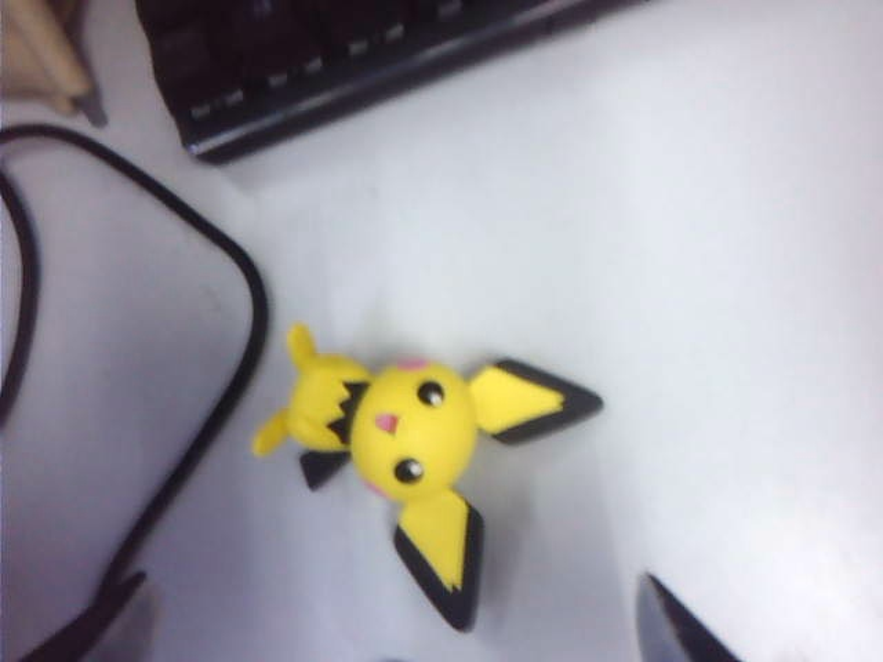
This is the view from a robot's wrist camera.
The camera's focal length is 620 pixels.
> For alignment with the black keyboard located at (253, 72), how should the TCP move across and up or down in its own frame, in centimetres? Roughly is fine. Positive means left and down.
4, -6
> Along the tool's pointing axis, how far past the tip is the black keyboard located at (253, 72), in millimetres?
112
